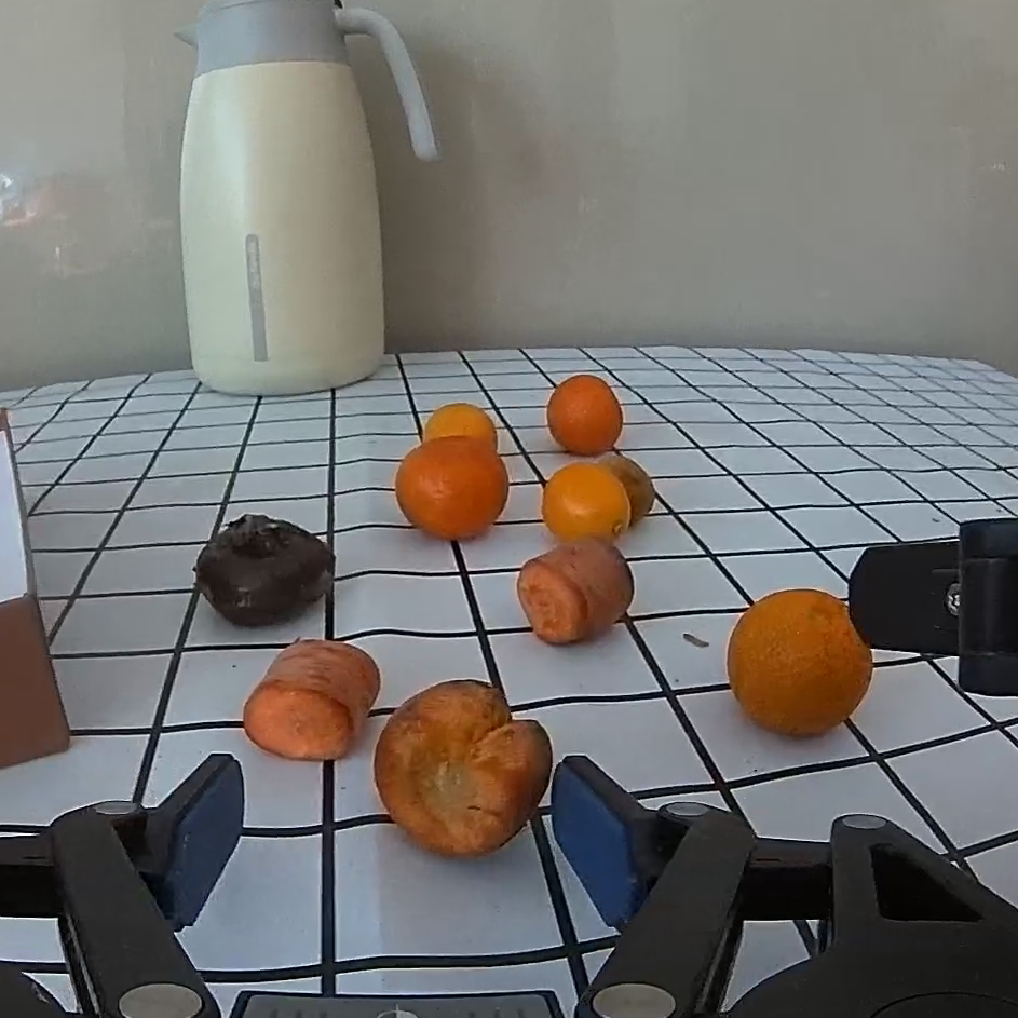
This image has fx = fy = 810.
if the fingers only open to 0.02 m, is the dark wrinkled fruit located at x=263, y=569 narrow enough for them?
No
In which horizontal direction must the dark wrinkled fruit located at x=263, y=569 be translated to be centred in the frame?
Right
